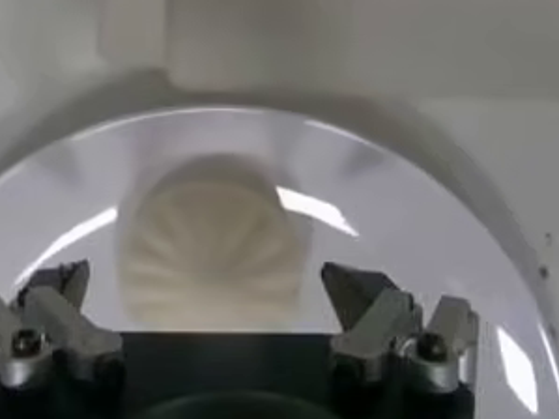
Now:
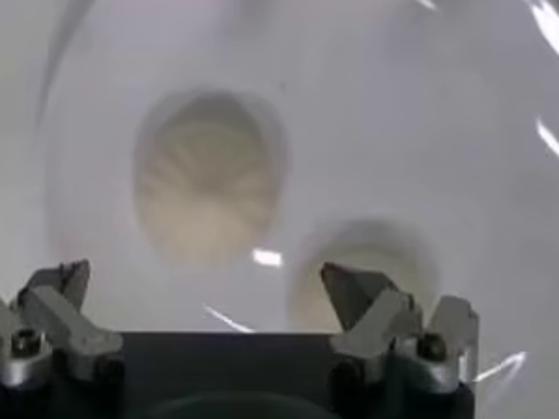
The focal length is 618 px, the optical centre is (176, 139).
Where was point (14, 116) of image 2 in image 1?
out of view
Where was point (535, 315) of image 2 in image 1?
out of view
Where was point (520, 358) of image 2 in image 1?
out of view
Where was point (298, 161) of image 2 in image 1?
out of view
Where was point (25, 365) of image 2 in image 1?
on the gripper
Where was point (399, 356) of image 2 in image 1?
on the gripper
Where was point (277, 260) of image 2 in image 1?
out of view
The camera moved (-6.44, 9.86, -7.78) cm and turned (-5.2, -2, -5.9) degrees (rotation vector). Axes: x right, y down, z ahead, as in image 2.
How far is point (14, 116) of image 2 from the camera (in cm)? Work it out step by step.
Same point in image 1: out of view, so can't triangulate
Estimated depth ~ 36.9 cm
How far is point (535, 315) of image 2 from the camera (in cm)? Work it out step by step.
Same point in image 1: out of view, so can't triangulate
Estimated depth ~ 37.9 cm
